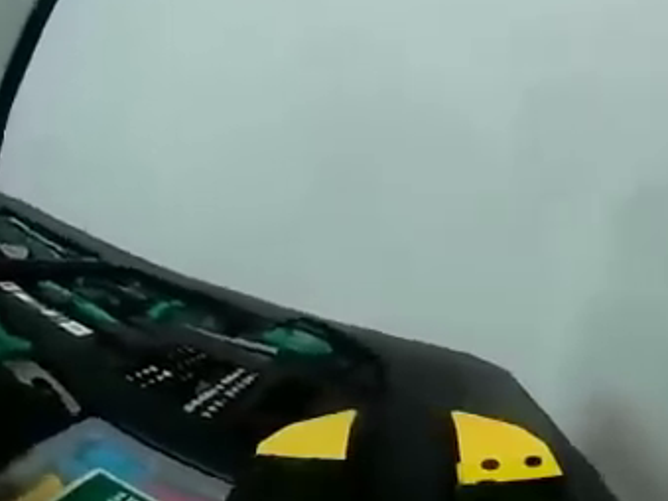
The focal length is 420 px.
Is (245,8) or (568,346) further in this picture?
(245,8)

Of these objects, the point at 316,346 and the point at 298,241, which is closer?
the point at 316,346

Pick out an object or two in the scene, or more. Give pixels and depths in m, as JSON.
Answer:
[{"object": "toolbox", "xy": [79, 324], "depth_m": 0.238}]

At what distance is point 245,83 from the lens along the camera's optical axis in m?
0.674

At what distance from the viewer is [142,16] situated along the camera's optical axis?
730 millimetres

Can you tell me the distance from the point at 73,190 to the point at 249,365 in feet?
2.378

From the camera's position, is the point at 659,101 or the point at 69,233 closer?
the point at 659,101

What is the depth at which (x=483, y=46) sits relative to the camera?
1.932ft

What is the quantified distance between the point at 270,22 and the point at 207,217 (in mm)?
362

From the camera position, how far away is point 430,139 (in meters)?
0.610

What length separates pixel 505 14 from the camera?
0.579 m

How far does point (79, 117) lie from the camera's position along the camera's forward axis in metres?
0.759

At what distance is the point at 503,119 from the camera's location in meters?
0.585

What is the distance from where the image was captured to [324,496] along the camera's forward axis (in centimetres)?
7.2

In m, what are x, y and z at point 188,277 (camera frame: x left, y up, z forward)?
(0.246, -0.046, 0.668)

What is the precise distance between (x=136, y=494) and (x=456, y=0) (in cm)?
75.1

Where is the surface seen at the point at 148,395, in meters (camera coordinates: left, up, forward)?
(0.095, -0.072, 0.186)

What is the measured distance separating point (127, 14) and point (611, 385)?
47.45 inches
